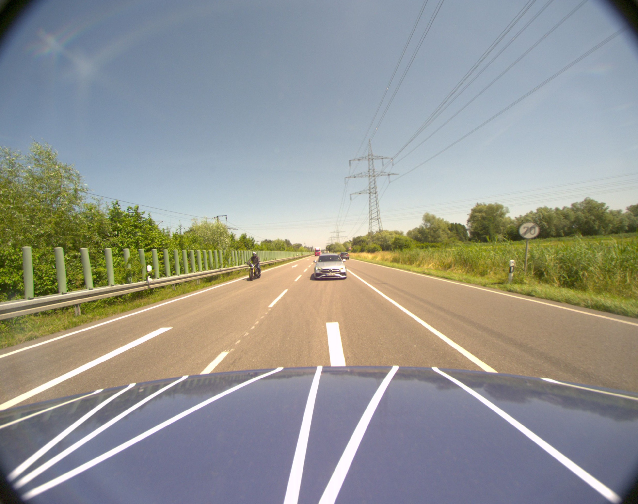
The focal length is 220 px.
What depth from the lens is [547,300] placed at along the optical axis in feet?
21.2

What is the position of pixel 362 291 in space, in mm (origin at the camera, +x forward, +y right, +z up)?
(9167, 1715, -1503)

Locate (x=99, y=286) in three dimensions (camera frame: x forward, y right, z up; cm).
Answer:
(838, -827, -118)

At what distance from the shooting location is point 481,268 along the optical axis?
12.2 metres

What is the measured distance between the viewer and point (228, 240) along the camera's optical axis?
22687 mm

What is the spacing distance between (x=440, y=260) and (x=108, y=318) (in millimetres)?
17243

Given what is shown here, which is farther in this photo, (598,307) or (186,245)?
(186,245)

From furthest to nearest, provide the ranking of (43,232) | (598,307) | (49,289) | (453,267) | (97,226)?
1. (453,267)
2. (97,226)
3. (43,232)
4. (49,289)
5. (598,307)

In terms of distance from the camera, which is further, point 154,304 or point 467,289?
point 467,289

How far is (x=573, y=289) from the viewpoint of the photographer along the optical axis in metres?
8.38

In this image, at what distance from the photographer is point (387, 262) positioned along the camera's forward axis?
26251mm

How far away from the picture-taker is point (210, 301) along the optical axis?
27.4ft

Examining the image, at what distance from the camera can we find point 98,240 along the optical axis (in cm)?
934

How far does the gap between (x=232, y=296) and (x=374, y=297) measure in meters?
5.68

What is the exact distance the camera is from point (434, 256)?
1735 cm

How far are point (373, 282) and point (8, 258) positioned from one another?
510 inches

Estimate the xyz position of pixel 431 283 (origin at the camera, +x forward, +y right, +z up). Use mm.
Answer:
(10768, 5324, -1376)

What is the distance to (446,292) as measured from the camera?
27.8ft

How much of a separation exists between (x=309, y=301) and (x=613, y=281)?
9.22 meters

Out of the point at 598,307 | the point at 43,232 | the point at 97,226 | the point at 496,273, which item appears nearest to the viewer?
the point at 598,307

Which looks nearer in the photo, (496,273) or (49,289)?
(49,289)

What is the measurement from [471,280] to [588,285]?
3496 millimetres

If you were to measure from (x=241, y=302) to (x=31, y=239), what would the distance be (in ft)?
23.7
